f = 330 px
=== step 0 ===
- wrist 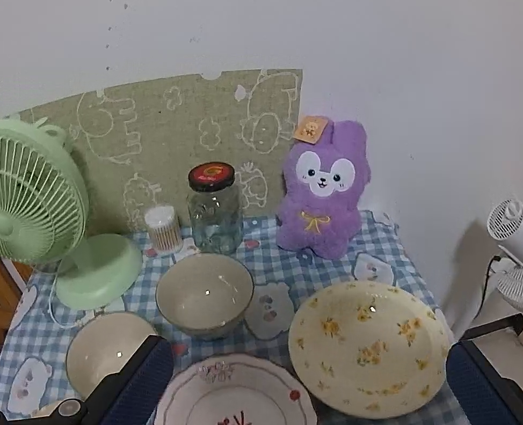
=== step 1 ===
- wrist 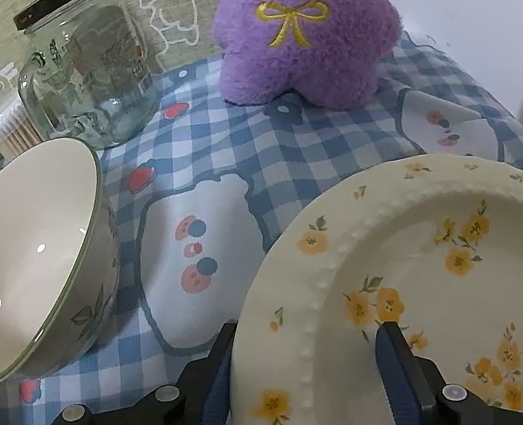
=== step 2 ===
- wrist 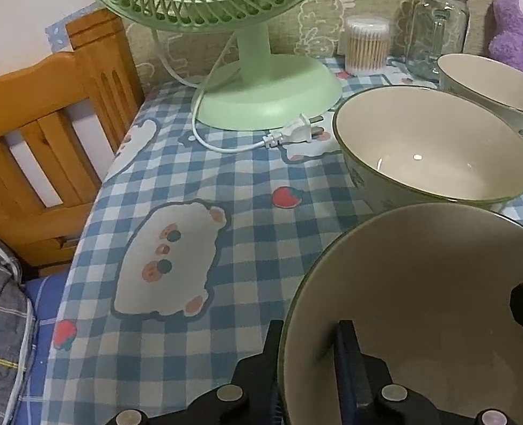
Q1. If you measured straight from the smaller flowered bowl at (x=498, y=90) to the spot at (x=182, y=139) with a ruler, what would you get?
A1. approximately 32.9 cm

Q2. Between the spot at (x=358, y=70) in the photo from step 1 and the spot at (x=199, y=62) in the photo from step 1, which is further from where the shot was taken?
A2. the spot at (x=199, y=62) in the photo from step 1

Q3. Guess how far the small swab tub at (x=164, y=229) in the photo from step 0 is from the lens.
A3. approximately 52.4 cm

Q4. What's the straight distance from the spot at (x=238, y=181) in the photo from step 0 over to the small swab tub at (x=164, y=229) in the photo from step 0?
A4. approximately 15.4 cm

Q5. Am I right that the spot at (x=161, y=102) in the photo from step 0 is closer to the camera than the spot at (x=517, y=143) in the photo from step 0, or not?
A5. yep

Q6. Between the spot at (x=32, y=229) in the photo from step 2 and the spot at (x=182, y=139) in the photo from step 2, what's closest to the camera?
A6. the spot at (x=182, y=139) in the photo from step 2

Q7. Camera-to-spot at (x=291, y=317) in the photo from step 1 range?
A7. approximately 10.9 cm

